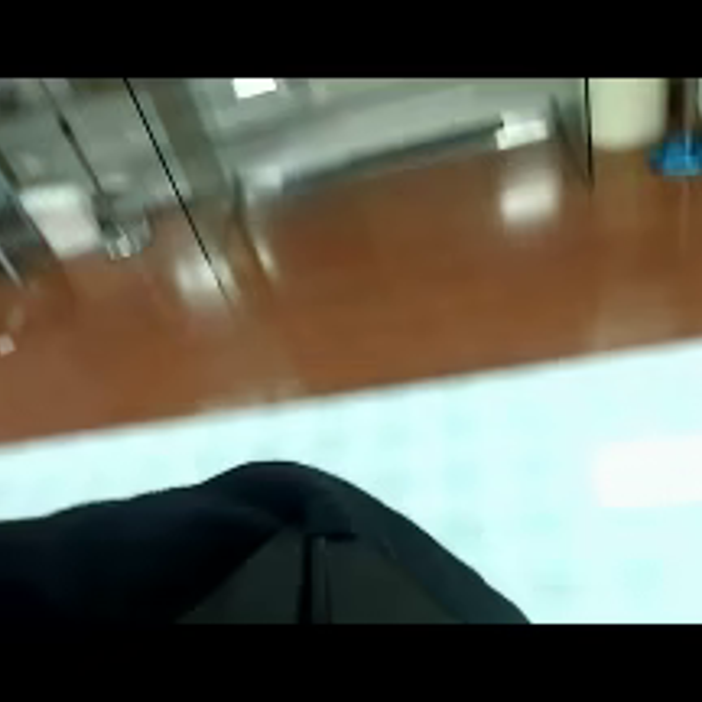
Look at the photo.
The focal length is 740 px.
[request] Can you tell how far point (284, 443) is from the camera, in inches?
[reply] 35.2 in
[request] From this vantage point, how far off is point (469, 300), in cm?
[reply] 102.7 cm
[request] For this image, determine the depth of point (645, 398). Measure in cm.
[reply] 80.9 cm
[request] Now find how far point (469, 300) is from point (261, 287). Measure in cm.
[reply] 34.5 cm
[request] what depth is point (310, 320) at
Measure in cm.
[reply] 108.9 cm
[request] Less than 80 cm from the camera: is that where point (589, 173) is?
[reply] no
